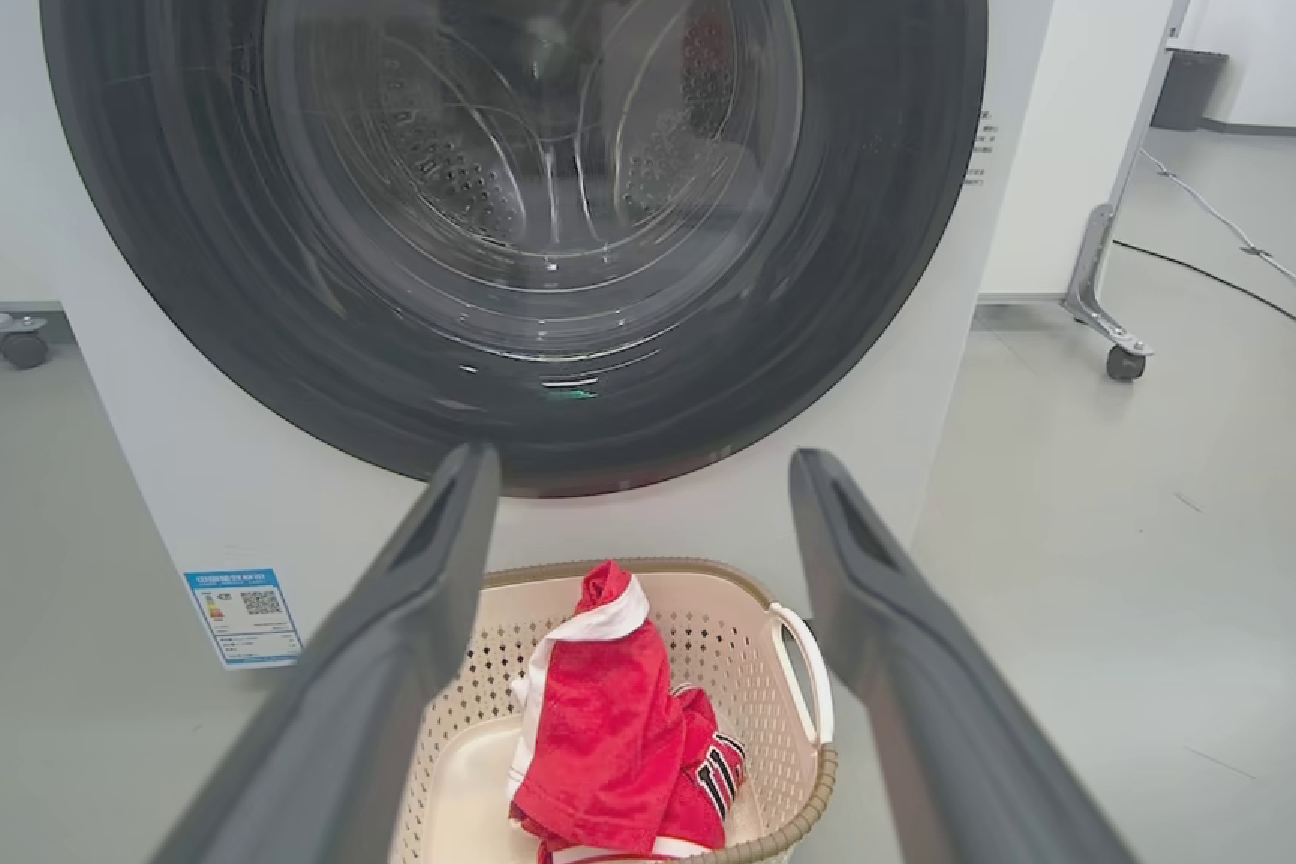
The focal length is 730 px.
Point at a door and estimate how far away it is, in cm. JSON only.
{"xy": [513, 122], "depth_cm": 43.5}
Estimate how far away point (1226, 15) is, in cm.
275.8
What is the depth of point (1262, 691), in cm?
64.8
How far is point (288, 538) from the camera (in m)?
0.531
